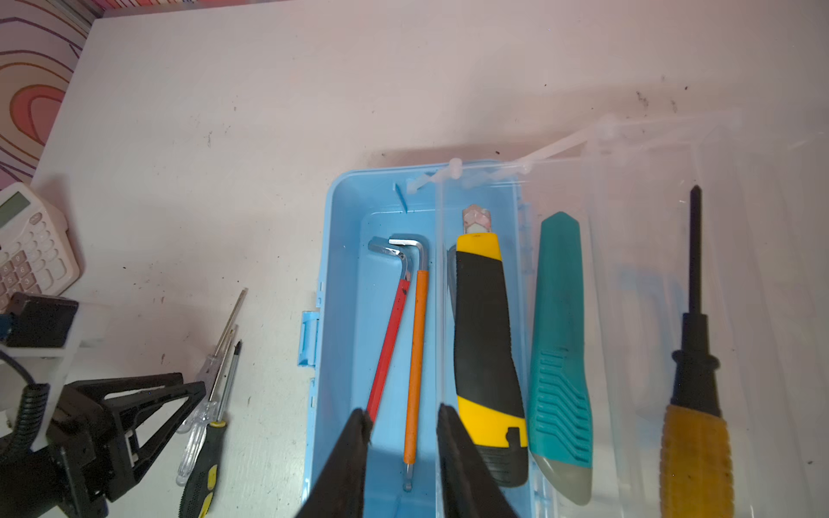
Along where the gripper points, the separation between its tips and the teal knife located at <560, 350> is 70 mm.
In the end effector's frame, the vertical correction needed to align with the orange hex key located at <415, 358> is 110 mm down.
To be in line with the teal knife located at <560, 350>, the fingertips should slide 100 mm right.
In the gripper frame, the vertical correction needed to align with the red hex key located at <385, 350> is 108 mm down.
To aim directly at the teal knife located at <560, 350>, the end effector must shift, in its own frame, down.
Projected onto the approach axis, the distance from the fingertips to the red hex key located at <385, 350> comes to 146 mm.
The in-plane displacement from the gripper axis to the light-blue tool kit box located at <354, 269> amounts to 40 mm left and 54 mm down.
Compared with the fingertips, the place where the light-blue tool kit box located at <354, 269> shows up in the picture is higher.
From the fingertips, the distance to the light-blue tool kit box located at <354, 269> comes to 207 mm.
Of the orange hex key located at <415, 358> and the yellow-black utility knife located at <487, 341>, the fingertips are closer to the yellow-black utility knife.
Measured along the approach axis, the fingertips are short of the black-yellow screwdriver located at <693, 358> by 38 mm.
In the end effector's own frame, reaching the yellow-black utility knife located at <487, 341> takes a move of 58 mm right, 38 mm down and 78 mm forward.
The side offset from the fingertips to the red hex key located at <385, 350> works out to 9 mm left.
